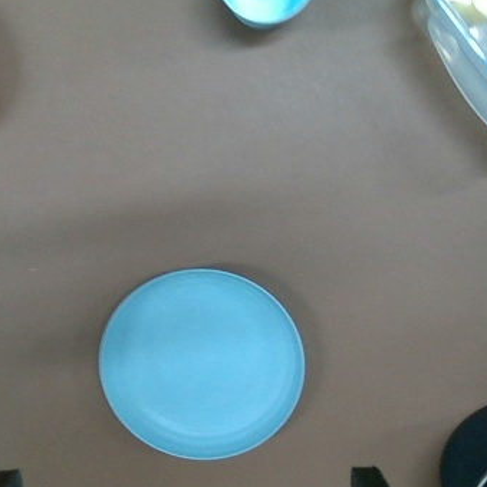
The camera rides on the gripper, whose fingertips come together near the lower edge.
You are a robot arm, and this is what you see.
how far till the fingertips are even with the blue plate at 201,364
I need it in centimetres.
38.9

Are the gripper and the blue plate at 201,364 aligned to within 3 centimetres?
nope

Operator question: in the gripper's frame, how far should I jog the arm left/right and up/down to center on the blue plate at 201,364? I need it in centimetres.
left: 1.0; down: 7.6

